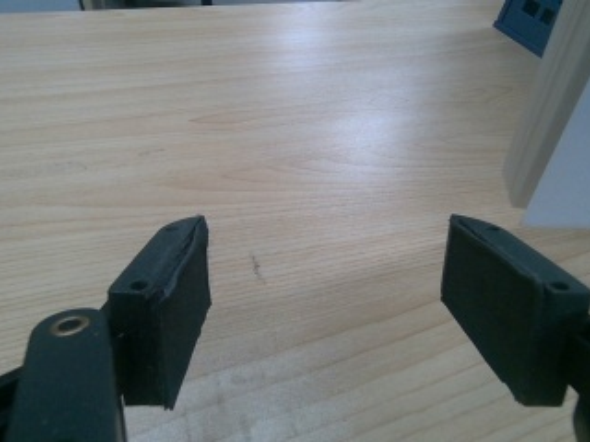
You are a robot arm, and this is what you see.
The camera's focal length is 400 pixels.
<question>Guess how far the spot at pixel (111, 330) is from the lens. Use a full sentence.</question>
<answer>In camera coordinates, the spot at pixel (111, 330) has a depth of 6.8 centimeters.</answer>
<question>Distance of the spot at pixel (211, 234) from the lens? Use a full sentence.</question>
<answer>The camera depth at the spot at pixel (211, 234) is 19.2 centimeters.</answer>
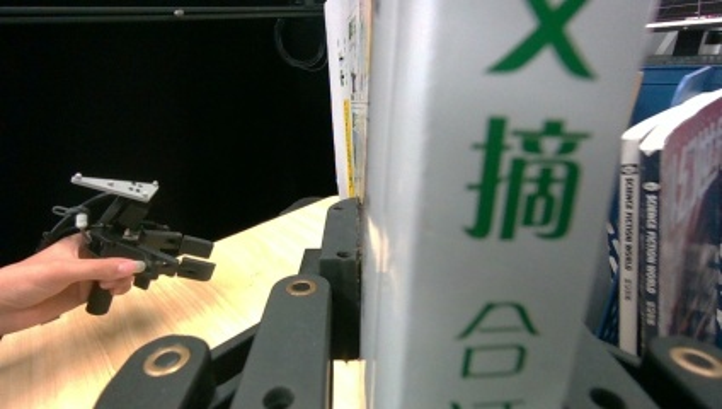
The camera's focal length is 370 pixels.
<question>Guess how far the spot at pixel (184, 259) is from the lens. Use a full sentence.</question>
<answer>In camera coordinates, the spot at pixel (184, 259) has a depth of 44.7 centimeters.</answer>
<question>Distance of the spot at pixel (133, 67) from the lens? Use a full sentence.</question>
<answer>The camera depth at the spot at pixel (133, 67) is 122.0 centimeters.</answer>
